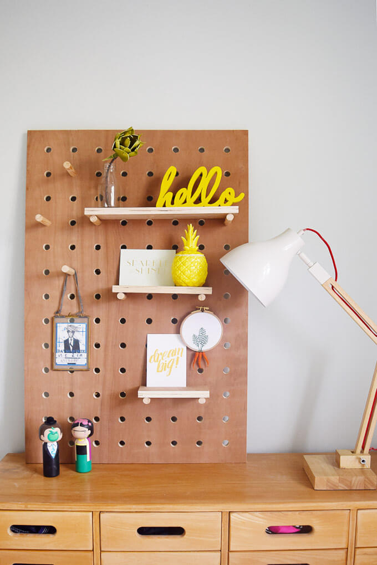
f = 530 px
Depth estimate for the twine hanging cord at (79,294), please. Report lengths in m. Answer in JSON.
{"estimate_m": 1.43}
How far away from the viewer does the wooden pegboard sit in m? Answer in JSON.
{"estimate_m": 1.44}
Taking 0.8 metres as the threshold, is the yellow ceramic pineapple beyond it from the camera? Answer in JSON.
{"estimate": true}
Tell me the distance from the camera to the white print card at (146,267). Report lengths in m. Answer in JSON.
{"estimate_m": 1.42}
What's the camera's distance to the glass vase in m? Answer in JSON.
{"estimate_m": 1.37}
